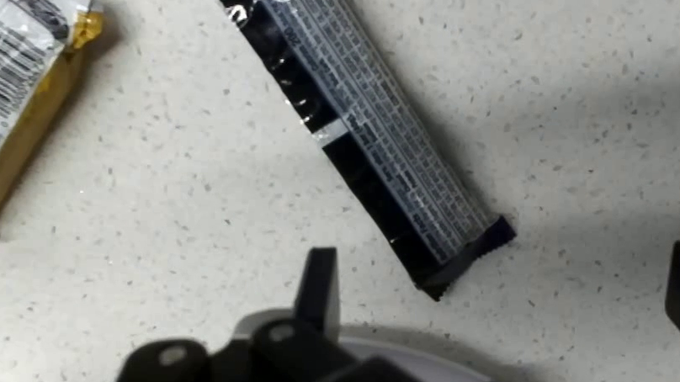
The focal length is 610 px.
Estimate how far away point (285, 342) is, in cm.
10.9
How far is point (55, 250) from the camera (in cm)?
27.1
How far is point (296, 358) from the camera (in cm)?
10.4
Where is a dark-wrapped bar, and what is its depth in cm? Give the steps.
Pixel: (349, 106)
Edges: (305, 125), (389, 66)
Apparent size = sqrt((389 - 305)^2 + (125 - 66)^2) = 103 px
True size: about 3.8 cm
Depth = focal length * true size / apparent size = 610 * 3.8 / 103 = 22.5 cm
